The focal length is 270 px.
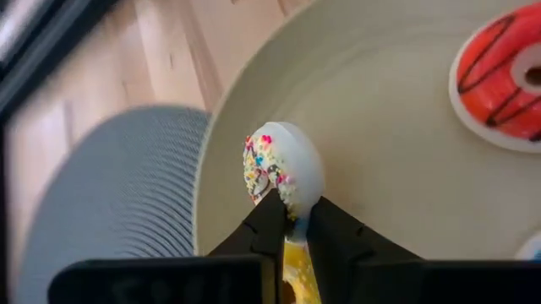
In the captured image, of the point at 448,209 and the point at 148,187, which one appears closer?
the point at 448,209

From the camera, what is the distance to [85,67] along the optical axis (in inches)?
10.76

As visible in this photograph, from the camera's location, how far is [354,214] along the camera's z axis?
107 mm

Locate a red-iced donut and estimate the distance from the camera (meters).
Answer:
(500,93), 0.083 meters

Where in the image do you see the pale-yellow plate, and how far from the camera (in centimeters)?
(397,186), 10.1 centimeters

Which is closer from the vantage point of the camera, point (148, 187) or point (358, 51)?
point (358, 51)

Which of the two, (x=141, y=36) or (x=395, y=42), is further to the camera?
(x=141, y=36)

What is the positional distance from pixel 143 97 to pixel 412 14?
0.630ft

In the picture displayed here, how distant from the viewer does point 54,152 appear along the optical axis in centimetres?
28.8

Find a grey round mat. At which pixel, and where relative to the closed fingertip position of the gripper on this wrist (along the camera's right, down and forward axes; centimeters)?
(110,210), offset (-14.3, 2.7, 11.3)

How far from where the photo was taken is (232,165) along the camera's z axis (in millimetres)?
135

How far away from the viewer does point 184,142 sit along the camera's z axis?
183 millimetres

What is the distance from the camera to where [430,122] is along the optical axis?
0.094 metres

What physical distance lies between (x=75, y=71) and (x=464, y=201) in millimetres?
347

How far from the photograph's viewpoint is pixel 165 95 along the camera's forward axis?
0.201 meters

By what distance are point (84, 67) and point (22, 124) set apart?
149 millimetres

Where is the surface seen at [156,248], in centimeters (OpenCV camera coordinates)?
(-8.0, 6.5, 18.9)

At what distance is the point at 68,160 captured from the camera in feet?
0.882

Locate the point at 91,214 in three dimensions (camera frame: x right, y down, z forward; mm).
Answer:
(-157, 52, 236)

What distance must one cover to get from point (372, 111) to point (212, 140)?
0.075 m

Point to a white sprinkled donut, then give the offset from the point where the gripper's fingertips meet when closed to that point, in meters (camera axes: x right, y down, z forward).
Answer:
(283, 172), offset (-0.007, -0.013, -0.018)
